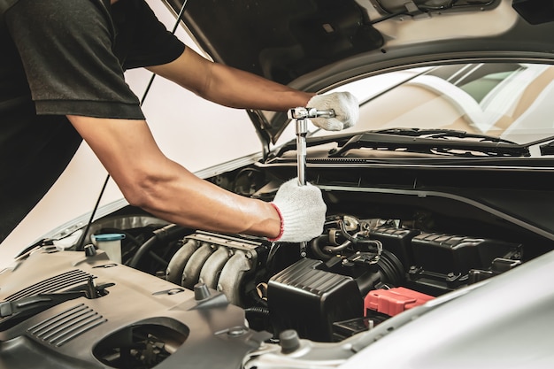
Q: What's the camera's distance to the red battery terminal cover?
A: 148 centimetres
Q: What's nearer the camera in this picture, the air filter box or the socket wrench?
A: the air filter box
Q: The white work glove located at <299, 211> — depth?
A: 168 centimetres
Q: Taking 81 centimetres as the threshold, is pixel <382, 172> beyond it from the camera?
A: yes
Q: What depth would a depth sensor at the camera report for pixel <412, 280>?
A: 170 centimetres
